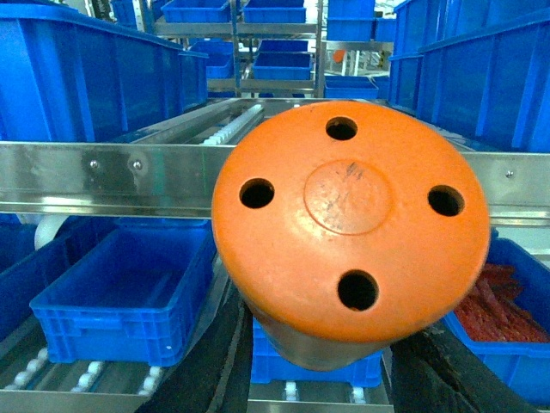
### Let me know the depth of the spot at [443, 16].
around 31.7 inches

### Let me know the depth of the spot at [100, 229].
around 50.7 inches

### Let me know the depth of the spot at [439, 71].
around 27.1 inches

